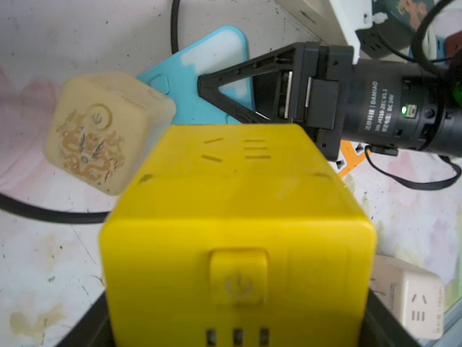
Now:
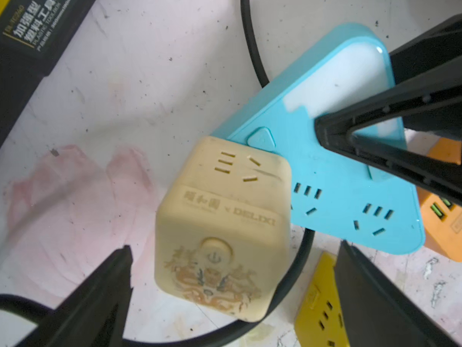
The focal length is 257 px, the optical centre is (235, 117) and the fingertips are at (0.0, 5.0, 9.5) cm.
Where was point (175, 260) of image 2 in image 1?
[67, 123]
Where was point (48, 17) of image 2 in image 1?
out of view
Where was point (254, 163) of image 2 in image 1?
[149, 91]
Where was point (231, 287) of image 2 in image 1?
[103, 154]
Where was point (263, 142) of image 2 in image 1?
[161, 86]
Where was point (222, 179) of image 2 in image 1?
[120, 82]
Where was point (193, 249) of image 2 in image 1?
[83, 113]
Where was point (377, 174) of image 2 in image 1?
[231, 122]
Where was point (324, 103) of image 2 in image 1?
[205, 66]
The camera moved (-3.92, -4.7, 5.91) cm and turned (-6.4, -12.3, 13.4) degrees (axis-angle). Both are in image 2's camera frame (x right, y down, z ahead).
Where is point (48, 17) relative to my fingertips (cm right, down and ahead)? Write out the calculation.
Match in image 1: out of view, so can't triangulate
Depth by eye ≈ 16.0 cm
Right of the camera ≈ -11.7 cm
Down from the camera ≈ -5.8 cm
From the fingertips = (right, down, depth) - fingertips = (-11.7, -5.8, 16.0) - (0.0, 5.0, 9.5) = (-11.7, -10.8, 6.5) cm
Would closing now pinch that exact spot? no
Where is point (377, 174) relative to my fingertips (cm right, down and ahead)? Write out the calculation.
Match in image 1: (231, 122)
Lens distortion: small
Corrected for the turn = (231, 122) rotated by (6.4, 12.3, -13.4) degrees = (284, 87)
Shift in x = 284 - 377 = -93 px
Pixels from centre = 284 - 235 = 49 px
Depth = (focal length · move right - pixels from centre · move ahead) / shift = (257 · (-3.92) - 49 · 5.91) / (-93) = (-1007.44 - 289.59) / (-93) = -1297.03 / (-93) = 13.9 cm
Right of the camera ≈ 7.7 cm
Down from the camera ≈ 2.9 cm
From the fingertips = (right, down, depth) - fingertips = (7.7, 2.9, 13.9) - (0.0, 5.0, 9.5) = (7.7, -2.1, 4.4) cm
Would closing now pinch that exact spot? no
